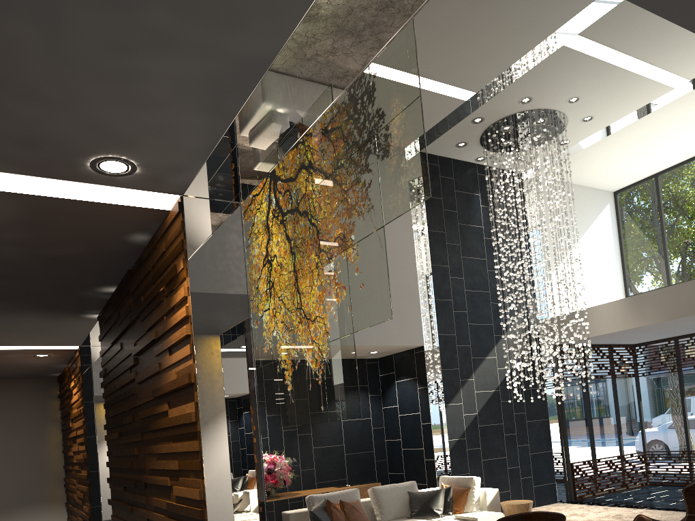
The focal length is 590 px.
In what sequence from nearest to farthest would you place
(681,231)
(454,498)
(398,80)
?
(398,80) → (454,498) → (681,231)

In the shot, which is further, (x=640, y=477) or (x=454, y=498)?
(x=640, y=477)

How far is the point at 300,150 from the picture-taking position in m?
4.75

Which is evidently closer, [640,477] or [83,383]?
[83,383]

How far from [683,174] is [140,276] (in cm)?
1080

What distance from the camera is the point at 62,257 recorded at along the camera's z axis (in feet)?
12.2

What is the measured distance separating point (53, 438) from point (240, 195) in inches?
287

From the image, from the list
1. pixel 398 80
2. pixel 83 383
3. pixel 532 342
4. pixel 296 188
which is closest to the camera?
pixel 398 80

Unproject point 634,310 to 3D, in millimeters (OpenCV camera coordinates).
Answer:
(4500, 773, 9291)

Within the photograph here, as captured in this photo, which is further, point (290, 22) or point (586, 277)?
point (586, 277)

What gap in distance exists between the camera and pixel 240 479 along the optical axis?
2731 mm

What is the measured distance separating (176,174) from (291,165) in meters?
2.10

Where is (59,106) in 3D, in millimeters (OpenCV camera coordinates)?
(-1010, -522, 2247)

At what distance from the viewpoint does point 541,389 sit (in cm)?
1010

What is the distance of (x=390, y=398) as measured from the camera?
9686 mm

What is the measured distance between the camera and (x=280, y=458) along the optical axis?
8.19 m

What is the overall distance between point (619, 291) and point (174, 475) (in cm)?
1095

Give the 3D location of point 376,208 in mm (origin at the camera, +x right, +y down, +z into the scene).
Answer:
(177, -307, 3780)

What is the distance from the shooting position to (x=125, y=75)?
212cm

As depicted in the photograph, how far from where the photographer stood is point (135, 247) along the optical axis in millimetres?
3680

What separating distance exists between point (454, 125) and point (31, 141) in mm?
7638

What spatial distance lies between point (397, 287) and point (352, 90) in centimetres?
523

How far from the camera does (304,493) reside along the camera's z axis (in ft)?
26.0
